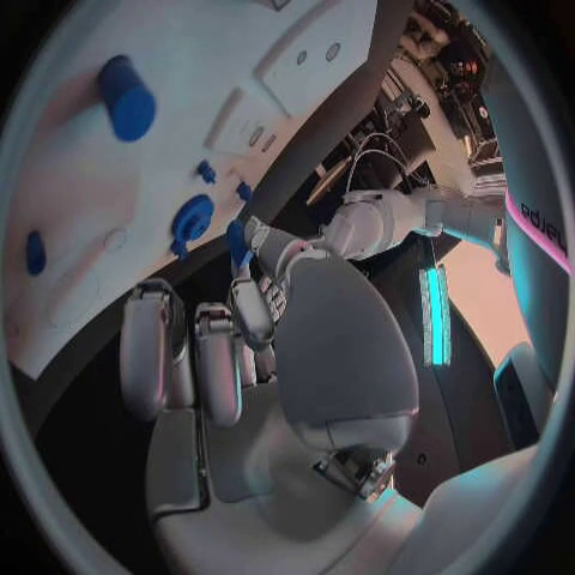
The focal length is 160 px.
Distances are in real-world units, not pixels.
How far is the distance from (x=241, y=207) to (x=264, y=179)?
64mm

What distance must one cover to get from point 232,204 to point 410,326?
217.1cm

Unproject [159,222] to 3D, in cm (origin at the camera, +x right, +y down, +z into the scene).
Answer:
(-12.8, -5.4, 13.4)

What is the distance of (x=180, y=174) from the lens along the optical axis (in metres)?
0.115

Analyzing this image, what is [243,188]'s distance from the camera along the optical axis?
0.224 meters

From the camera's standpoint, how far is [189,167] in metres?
0.118

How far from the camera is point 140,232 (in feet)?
0.384

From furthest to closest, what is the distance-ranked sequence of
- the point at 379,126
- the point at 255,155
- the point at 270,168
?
the point at 379,126, the point at 270,168, the point at 255,155

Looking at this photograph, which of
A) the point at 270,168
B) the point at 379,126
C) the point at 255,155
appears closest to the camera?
the point at 255,155

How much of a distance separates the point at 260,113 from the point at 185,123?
8.0cm

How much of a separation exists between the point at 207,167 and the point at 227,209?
0.417 ft

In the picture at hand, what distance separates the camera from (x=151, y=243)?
0.144 m

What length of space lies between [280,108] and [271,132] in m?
0.030

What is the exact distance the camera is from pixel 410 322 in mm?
1613

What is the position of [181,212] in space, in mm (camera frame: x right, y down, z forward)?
(-114, -67, 153)

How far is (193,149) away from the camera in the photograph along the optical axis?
10.6cm

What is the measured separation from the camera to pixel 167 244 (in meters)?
0.175

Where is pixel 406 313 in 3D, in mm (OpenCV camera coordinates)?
(1603, 272, 1729)

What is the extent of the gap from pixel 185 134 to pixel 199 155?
30 millimetres

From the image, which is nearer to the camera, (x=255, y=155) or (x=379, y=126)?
(x=255, y=155)

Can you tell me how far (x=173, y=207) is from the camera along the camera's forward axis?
139mm

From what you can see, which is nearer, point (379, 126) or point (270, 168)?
point (270, 168)
